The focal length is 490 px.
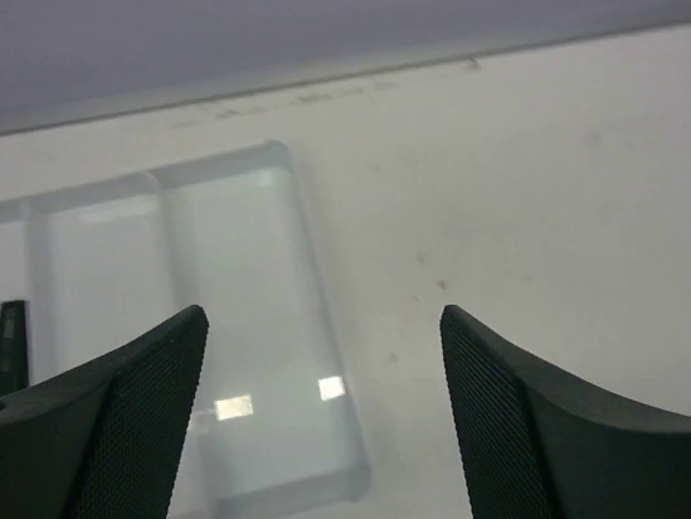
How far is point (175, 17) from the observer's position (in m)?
0.384

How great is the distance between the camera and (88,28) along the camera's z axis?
1.230 ft

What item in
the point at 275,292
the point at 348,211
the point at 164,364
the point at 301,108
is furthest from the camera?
the point at 301,108

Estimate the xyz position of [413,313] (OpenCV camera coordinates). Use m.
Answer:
(0.053, 0.041, 0.381)

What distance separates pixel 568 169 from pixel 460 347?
14.05 inches

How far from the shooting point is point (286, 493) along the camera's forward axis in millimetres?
338

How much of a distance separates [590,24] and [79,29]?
0.459 metres

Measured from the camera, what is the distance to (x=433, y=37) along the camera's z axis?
0.465m

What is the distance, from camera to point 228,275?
0.383 m

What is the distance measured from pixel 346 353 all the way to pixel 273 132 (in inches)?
7.83

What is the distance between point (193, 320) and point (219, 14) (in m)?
0.343

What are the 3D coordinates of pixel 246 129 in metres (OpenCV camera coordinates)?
(-0.087, -0.113, 0.426)

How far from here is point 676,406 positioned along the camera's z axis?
36.4cm

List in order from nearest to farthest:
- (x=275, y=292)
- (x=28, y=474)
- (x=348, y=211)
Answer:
(x=28, y=474) < (x=275, y=292) < (x=348, y=211)

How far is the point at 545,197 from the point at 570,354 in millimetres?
132

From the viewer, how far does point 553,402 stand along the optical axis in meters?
0.075

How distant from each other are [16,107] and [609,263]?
527 mm

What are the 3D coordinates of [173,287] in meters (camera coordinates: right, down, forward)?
(-0.133, 0.022, 0.378)

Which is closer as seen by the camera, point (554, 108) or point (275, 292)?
point (275, 292)

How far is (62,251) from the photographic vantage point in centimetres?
38.4

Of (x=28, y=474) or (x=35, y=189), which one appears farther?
(x=35, y=189)

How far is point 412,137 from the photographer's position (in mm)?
428
